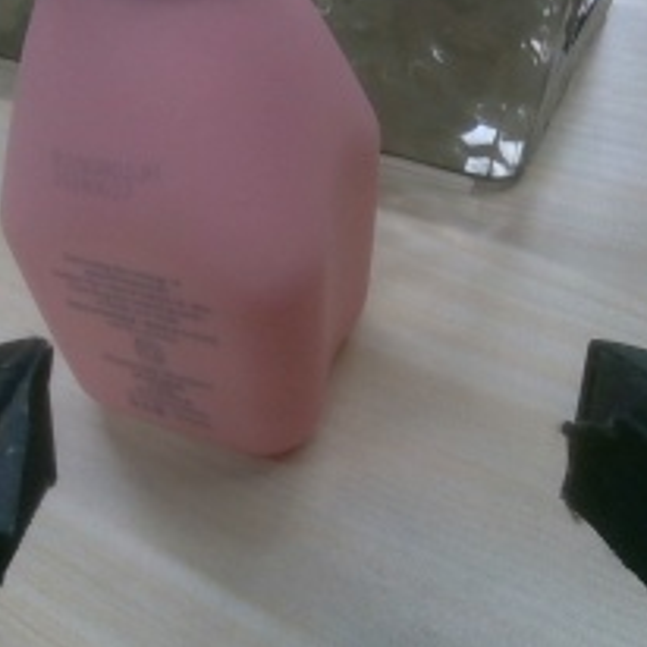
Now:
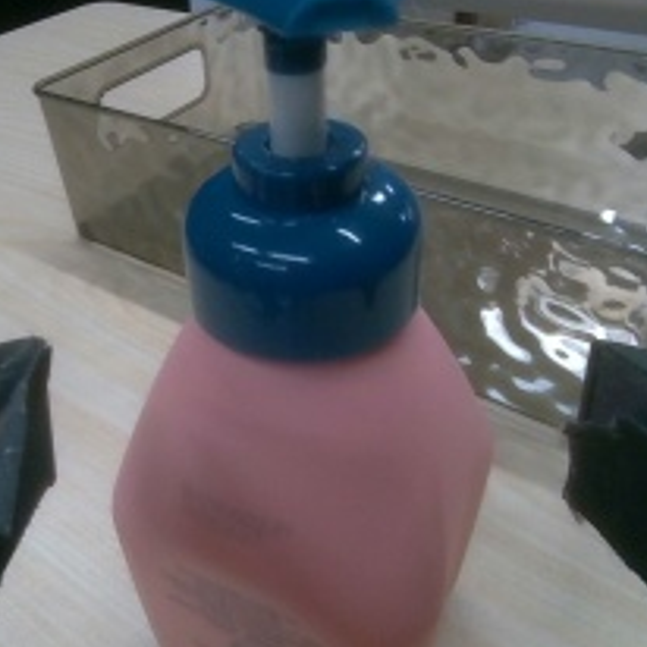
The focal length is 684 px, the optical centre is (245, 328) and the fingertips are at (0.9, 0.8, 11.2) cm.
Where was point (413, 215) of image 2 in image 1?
out of view
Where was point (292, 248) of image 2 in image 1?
out of view
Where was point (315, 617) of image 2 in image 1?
[197, 274]
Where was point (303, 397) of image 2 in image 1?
[154, 20]
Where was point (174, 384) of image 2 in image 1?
[36, 50]
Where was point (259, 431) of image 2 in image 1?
[113, 73]
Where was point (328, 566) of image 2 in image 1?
[201, 215]
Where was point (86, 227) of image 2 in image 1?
out of view
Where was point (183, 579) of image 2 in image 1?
[74, 272]
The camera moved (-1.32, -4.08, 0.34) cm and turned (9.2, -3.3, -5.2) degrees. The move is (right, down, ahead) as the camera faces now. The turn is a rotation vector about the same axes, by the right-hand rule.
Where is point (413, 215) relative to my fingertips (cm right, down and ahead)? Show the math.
Match in image 1: out of view, so can't triangulate
Depth ~ 10.1 cm
Right of the camera = (x - centre x) * depth / focal length = (413 - 245) * 10.1 / 684 = 2.5 cm
Down from the camera = (y - centre y) * depth / focal length = (215 - 328) * 10.1 / 684 = -1.7 cm
From the fingertips = (right, down, depth) - fingertips = (2.5, -1.7, 10.1) - (0.9, 0.8, 11.2) = (1.6, -2.5, -1.1) cm
Would closing now pinch that exact spot? no
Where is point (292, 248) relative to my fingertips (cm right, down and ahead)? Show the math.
Match in image 1: out of view, so can't triangulate
Depth ~ 9.5 cm
Right of the camera = (x - centre x) * depth / focal length = (292 - 245) * 9.5 / 684 = 0.7 cm
Down from the camera = (y - centre y) * depth / focal length = (248 - 328) * 9.5 / 684 = -1.1 cm
From the fingertips = (right, down, depth) - fingertips = (0.7, -1.1, 9.5) - (0.9, 0.8, 11.2) = (-0.2, -1.9, -1.7) cm
Would closing now pinch that exact spot? no
